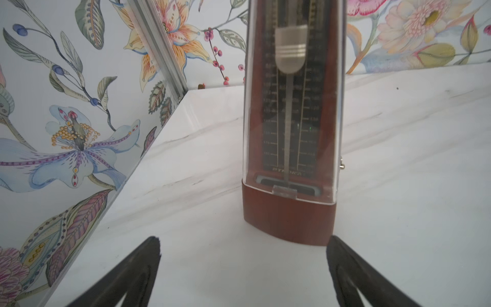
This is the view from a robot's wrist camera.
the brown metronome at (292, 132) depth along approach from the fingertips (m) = 0.05
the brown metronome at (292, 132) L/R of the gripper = right
